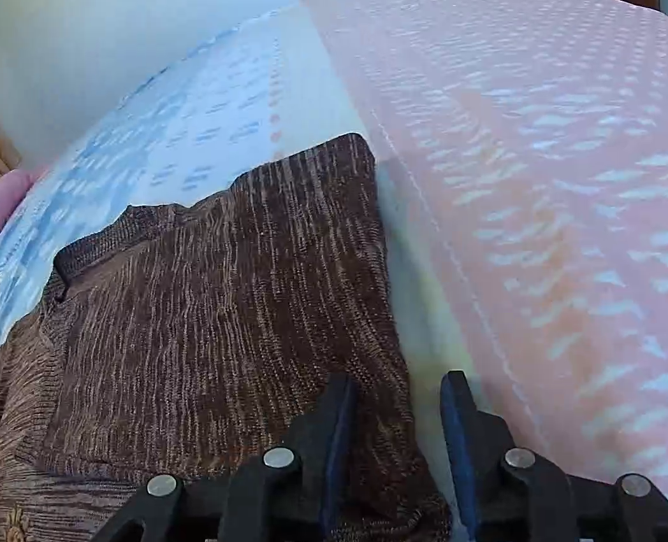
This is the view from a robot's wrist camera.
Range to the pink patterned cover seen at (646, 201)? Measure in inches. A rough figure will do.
5 inches
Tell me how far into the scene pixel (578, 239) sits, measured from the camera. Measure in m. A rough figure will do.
0.12 meters
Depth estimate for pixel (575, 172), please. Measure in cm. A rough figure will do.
14 centimeters
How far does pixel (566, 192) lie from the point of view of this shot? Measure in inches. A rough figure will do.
5 inches
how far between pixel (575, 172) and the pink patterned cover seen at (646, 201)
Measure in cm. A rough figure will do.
4 centimeters
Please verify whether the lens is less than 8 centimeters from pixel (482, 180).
no
